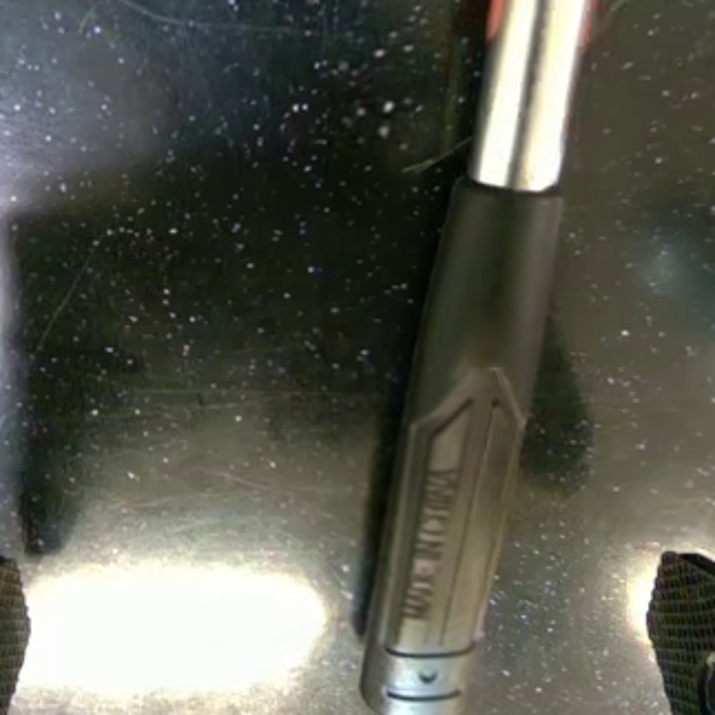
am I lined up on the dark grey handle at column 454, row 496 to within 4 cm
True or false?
True
